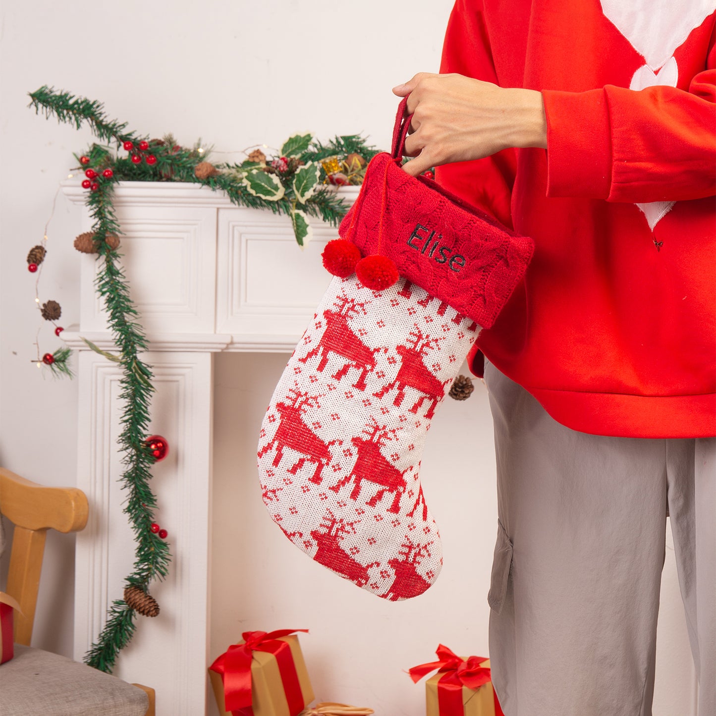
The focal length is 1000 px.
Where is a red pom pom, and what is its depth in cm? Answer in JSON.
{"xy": [376, 272], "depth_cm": 94.1}
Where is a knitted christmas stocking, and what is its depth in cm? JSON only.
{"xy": [383, 376], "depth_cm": 97.0}
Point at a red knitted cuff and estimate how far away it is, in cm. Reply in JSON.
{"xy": [437, 240], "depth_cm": 95.4}
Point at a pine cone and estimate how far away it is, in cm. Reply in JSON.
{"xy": [91, 243], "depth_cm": 144.4}
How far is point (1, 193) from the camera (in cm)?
161.2
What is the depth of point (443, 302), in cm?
96.7
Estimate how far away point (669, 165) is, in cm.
87.2
